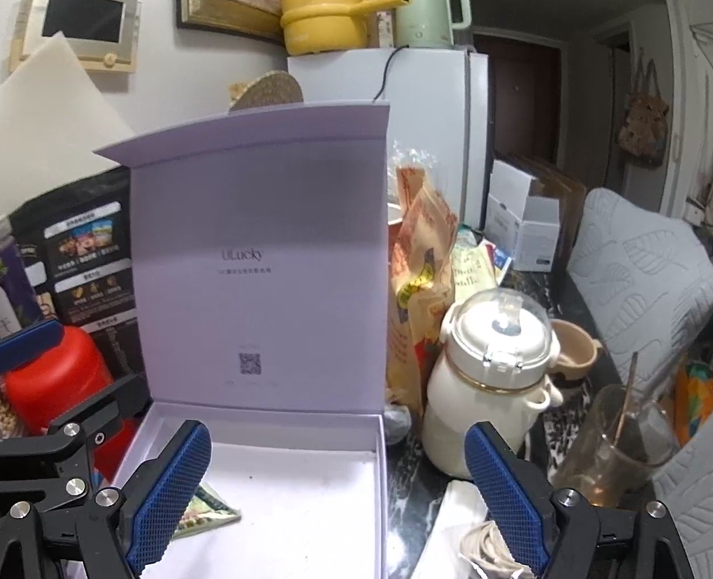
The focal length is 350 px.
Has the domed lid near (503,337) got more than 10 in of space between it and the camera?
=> No.
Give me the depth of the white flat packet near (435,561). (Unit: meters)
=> It's about 0.192 m away.
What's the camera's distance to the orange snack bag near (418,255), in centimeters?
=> 26.3 cm from the camera.
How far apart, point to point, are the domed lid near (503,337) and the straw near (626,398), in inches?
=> About 5.4 in.
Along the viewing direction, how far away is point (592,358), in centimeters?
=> Roughly 30.6 cm from the viewpoint.
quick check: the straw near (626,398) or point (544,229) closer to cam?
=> The straw near (626,398), it seems.
